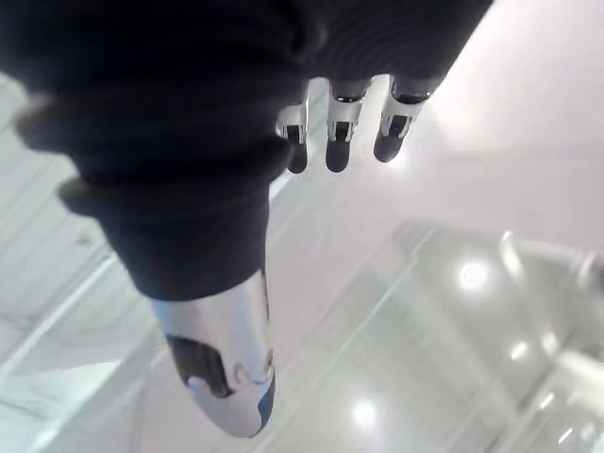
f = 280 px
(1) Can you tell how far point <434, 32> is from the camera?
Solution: 5.4 cm.
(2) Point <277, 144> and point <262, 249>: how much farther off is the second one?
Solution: 2.1 cm.
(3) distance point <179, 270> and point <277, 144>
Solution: 3.1 cm.
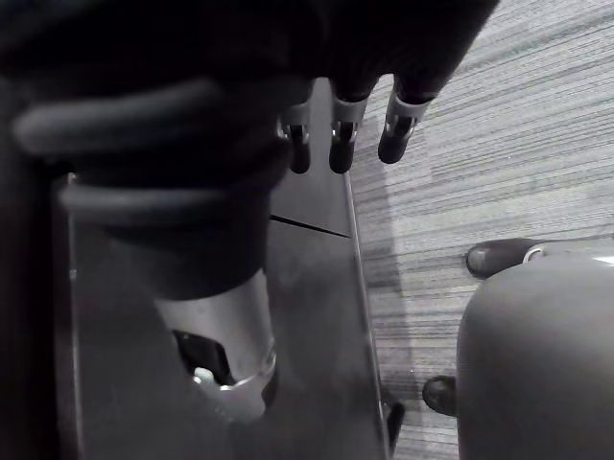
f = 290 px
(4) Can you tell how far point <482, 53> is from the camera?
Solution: 53.6 cm.
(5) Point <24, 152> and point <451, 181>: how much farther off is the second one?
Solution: 47.2 cm.
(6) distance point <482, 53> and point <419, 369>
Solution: 61.4 cm.
